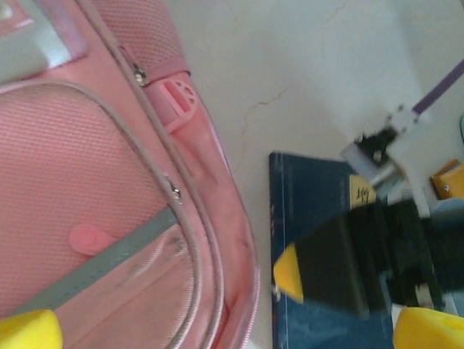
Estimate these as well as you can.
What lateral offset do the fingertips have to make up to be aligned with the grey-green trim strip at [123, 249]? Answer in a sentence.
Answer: It comes to 0.049 metres to the left.
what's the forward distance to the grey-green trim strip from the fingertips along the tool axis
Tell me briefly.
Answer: About 0.065 metres.
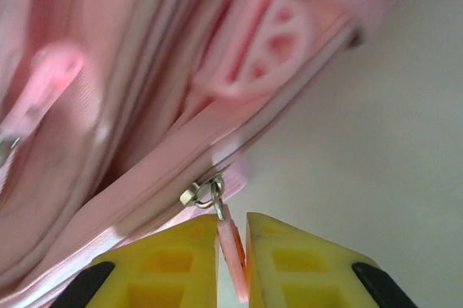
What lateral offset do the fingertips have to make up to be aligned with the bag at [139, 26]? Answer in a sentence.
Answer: It comes to 0.024 metres to the left.
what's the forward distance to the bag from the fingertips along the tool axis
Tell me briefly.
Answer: About 0.011 metres.
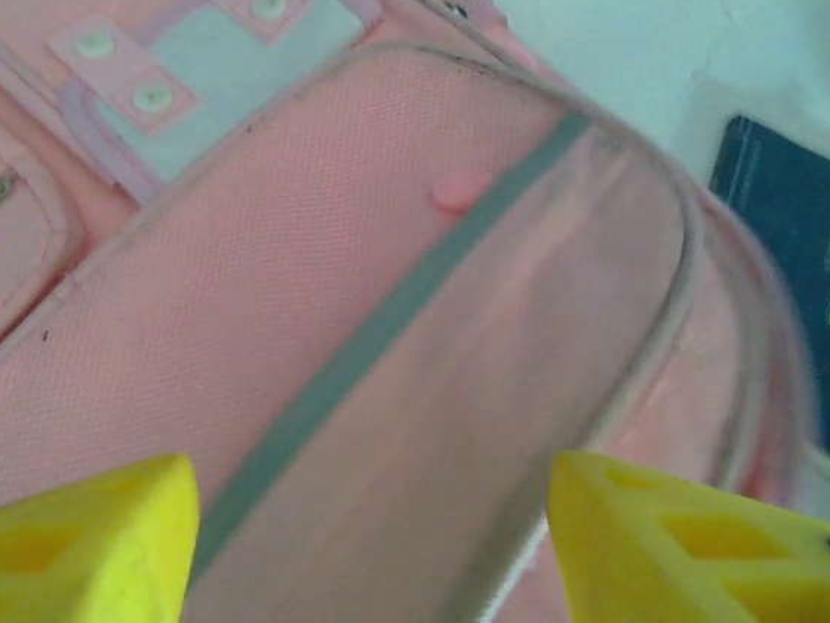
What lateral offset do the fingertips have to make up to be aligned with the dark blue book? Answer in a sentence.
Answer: It comes to 0.250 metres to the right.
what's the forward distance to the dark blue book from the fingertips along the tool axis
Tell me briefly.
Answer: About 0.271 metres.
